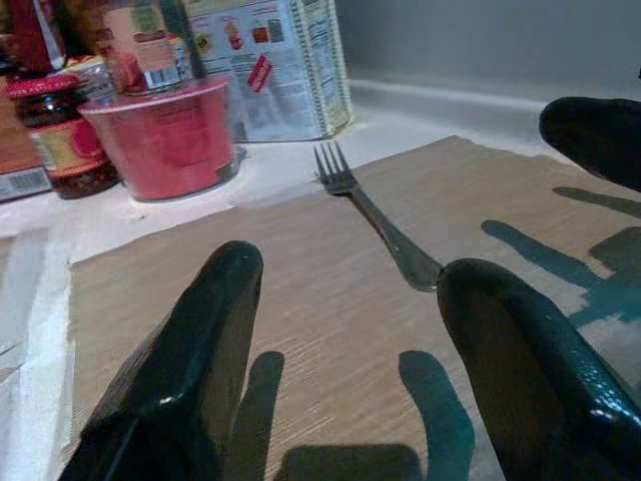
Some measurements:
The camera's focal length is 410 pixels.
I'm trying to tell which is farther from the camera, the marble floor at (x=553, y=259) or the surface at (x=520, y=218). Marble floor not found
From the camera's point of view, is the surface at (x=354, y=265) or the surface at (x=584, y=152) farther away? The surface at (x=354, y=265)
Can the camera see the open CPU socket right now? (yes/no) No
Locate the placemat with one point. (x=299, y=302)
